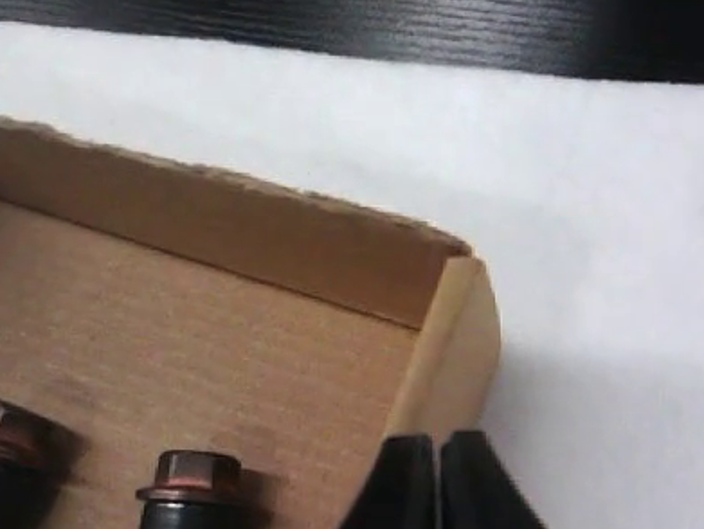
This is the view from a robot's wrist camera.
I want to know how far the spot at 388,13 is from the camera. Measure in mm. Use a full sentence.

The photo places the spot at 388,13 at a depth of 228 mm.

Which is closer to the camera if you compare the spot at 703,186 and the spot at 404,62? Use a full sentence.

Between the spot at 703,186 and the spot at 404,62, the one closer to the camera is the spot at 703,186.

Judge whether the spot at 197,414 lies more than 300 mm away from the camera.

no

